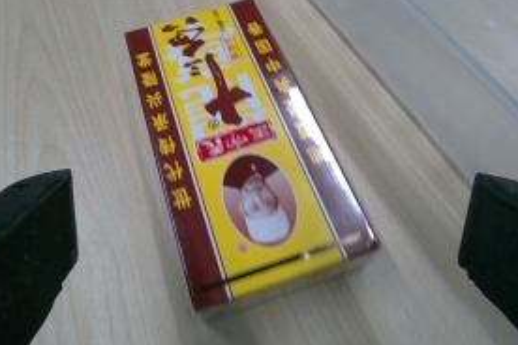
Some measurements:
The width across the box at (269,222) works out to 6 cm.
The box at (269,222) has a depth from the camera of 13 cm.
